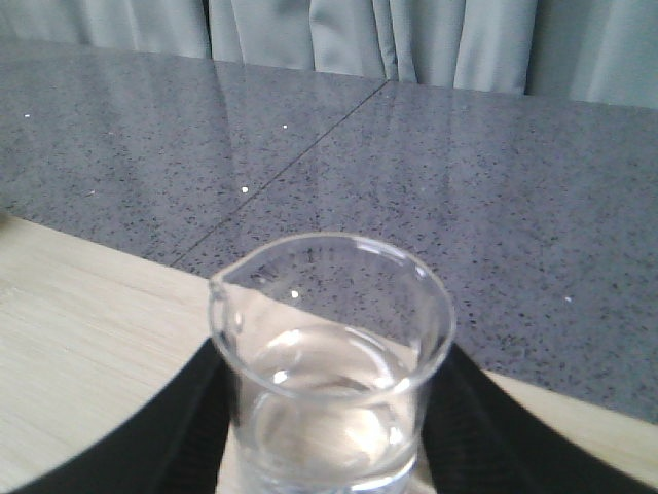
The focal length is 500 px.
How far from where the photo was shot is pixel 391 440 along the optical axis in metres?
0.09

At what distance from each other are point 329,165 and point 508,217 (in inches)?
4.63

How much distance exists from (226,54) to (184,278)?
0.39 meters

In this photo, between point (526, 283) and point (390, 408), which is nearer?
point (390, 408)

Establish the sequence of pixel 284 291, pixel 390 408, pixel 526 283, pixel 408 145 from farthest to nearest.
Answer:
pixel 408 145 > pixel 526 283 > pixel 284 291 > pixel 390 408

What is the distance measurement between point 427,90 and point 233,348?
391mm

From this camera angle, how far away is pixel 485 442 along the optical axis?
0.08 metres

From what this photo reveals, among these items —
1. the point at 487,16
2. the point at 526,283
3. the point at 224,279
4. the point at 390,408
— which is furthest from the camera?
the point at 487,16

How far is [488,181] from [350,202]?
3.35 inches

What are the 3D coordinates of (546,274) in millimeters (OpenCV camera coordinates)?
(95, 17, 225)

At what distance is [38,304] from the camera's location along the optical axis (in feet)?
0.63

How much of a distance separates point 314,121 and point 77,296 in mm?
237

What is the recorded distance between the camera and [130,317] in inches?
7.29

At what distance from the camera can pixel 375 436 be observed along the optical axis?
0.273 feet

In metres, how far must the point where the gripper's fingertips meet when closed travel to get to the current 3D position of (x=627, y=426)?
0.09

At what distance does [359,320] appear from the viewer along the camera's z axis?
0.411 ft

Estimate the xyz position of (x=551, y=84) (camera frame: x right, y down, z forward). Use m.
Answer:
(0.182, -0.126, 0.424)

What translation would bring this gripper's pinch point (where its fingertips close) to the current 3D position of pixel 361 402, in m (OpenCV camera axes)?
(0.004, -0.006, -0.038)

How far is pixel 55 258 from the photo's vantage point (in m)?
0.22

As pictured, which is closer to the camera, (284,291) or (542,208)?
(284,291)

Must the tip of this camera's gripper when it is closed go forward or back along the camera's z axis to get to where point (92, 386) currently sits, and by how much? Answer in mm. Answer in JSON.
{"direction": "forward", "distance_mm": 42}

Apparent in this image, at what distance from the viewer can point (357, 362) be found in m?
0.10

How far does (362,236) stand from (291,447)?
17.5 cm

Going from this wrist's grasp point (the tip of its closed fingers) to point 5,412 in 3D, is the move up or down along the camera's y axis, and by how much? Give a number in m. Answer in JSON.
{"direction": "down", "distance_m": 0.021}

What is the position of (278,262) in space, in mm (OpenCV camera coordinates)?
(-13, 6, 118)

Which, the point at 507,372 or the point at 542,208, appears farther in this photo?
the point at 542,208

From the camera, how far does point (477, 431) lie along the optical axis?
0.08 meters
